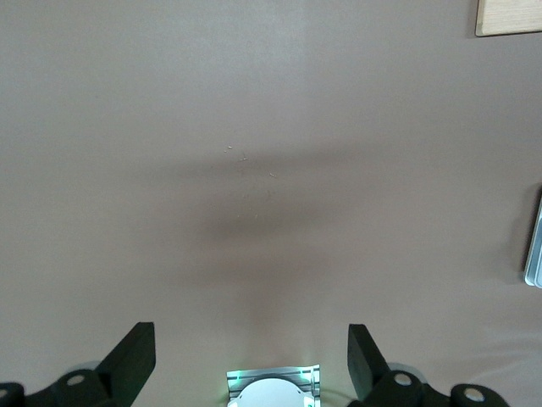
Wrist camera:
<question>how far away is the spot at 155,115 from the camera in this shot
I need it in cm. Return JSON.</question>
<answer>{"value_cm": 50.0}</answer>
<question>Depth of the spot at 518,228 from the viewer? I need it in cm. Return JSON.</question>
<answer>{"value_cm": 59.6}</answer>
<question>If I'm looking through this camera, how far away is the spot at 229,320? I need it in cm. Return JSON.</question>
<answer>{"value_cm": 64.0}</answer>
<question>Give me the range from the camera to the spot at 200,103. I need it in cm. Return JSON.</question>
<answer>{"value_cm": 49.7}</answer>
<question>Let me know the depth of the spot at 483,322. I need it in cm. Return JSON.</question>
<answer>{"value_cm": 67.0}</answer>
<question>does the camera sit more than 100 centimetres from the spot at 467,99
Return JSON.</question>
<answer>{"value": false}</answer>
